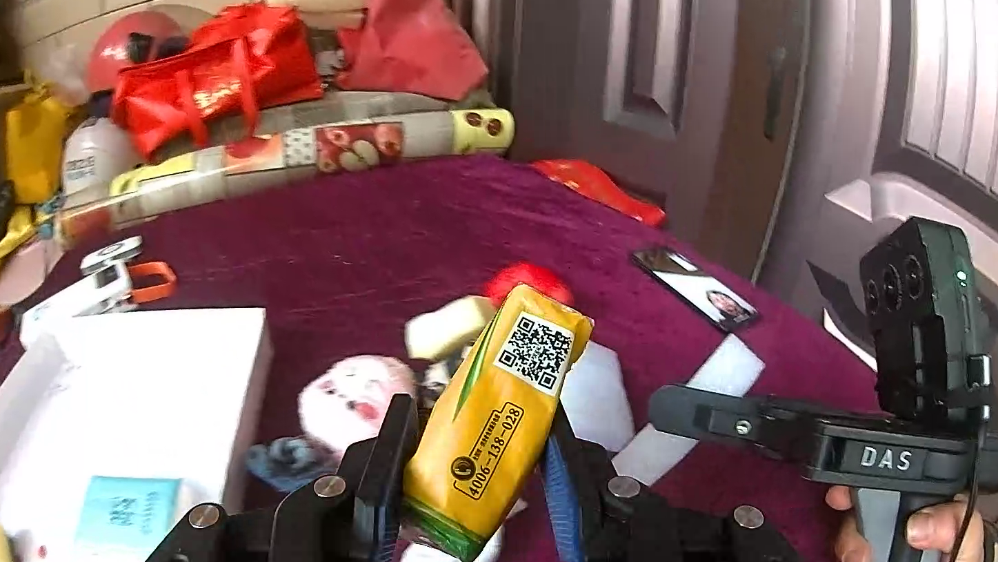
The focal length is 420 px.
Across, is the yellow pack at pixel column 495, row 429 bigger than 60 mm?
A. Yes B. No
B
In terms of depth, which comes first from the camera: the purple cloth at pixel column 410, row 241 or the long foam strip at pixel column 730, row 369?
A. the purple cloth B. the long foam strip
B
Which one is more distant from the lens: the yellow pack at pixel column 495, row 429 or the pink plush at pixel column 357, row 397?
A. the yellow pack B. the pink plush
B
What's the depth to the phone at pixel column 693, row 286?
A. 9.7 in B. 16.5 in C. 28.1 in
B
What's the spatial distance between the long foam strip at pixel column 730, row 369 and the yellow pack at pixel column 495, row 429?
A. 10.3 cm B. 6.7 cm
A
